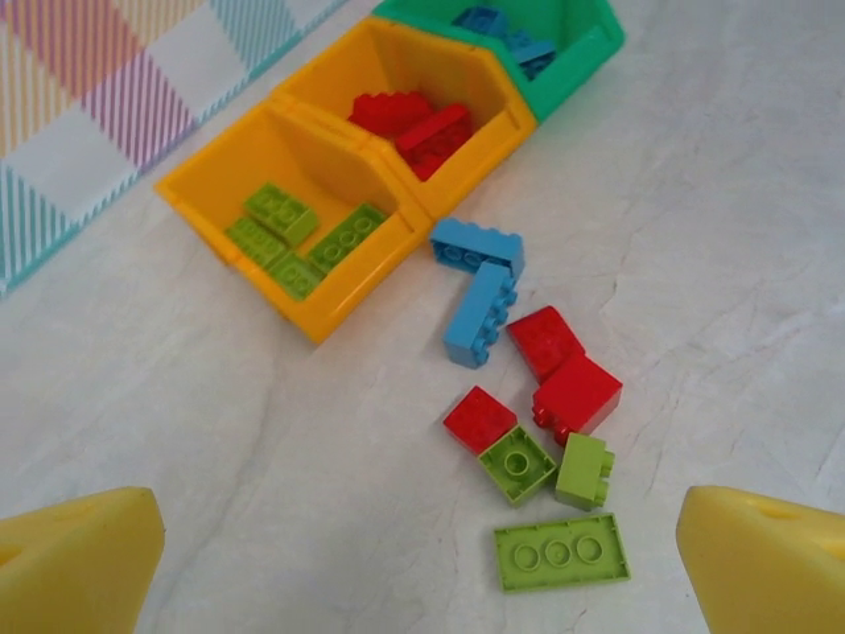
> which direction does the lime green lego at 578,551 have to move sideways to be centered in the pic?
left
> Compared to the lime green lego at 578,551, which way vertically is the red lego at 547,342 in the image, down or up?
up
